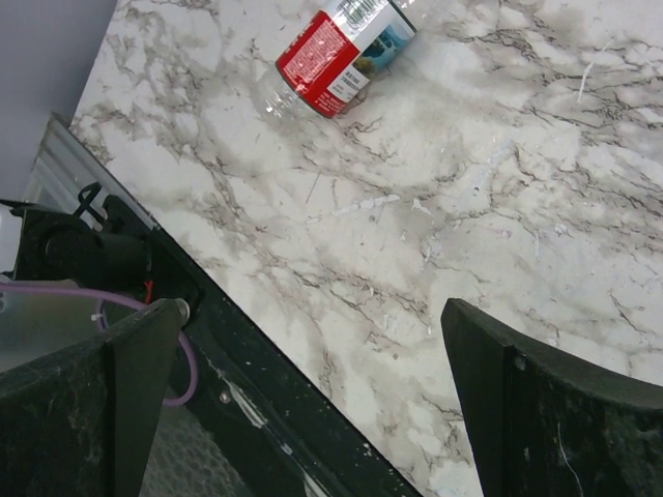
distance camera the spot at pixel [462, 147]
About 32.8 centimeters
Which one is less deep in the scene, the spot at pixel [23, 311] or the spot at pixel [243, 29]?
The spot at pixel [243, 29]
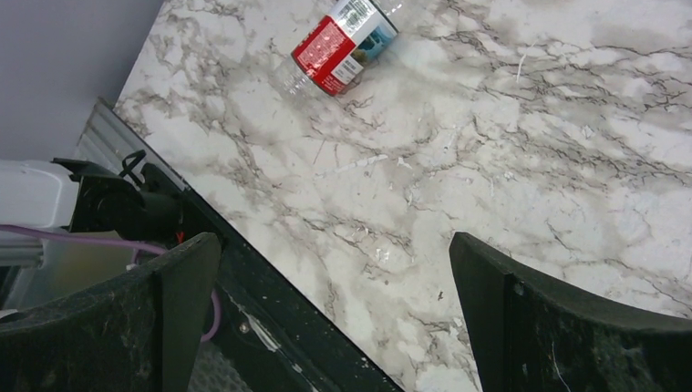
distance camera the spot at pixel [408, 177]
About 38.3 centimeters
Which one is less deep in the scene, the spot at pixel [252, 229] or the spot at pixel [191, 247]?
The spot at pixel [191, 247]
